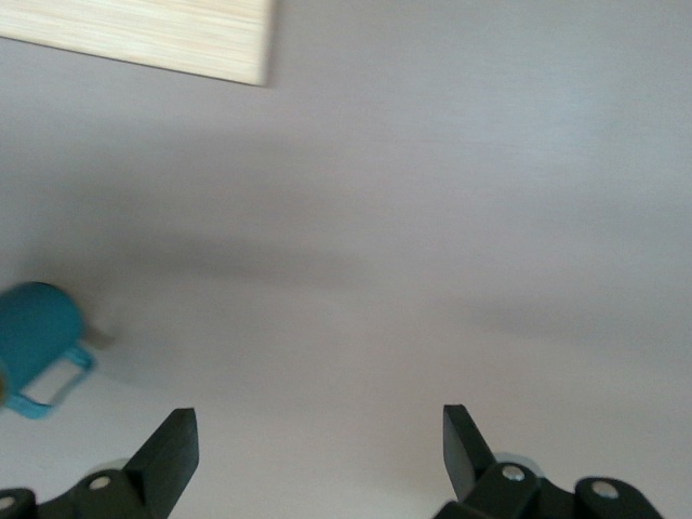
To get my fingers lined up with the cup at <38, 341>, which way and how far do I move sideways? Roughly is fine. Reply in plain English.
The lateral shift required before the jaws line up with the cup at <38, 341> is 23 centimetres left.
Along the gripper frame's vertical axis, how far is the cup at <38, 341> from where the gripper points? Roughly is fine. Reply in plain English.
The up/down move of the end effector in its own frame that lines it up with the cup at <38, 341> is 2 centimetres down.
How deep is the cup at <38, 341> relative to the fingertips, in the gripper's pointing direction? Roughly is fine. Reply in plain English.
Depth-wise, along the approach, the cup at <38, 341> lies in front of the fingers by 17 centimetres.
